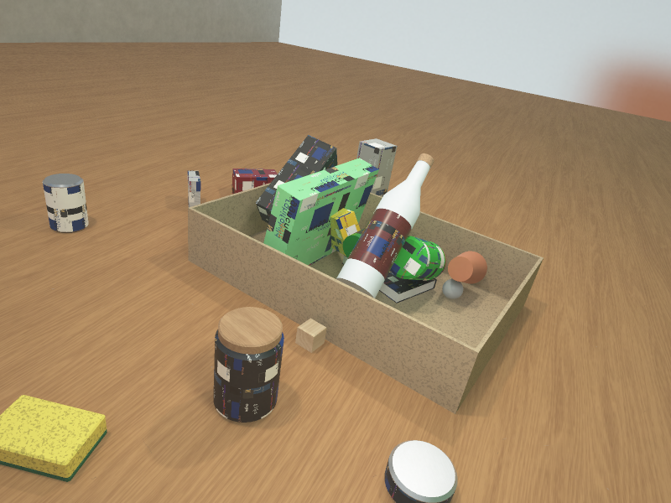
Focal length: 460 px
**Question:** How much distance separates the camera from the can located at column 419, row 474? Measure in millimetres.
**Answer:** About 552 mm.

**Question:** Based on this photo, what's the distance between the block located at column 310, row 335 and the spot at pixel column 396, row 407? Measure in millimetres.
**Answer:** About 175 mm.

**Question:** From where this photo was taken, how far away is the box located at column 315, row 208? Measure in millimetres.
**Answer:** About 869 mm.

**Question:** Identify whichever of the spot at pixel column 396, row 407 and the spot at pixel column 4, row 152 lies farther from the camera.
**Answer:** The spot at pixel column 4, row 152.

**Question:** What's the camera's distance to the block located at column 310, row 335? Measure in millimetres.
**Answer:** About 752 mm.

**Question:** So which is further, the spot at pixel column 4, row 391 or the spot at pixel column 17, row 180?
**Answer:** The spot at pixel column 17, row 180.

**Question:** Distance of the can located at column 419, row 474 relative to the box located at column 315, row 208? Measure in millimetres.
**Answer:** About 490 mm.

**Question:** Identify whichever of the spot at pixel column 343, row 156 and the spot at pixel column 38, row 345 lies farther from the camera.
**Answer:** The spot at pixel column 343, row 156.

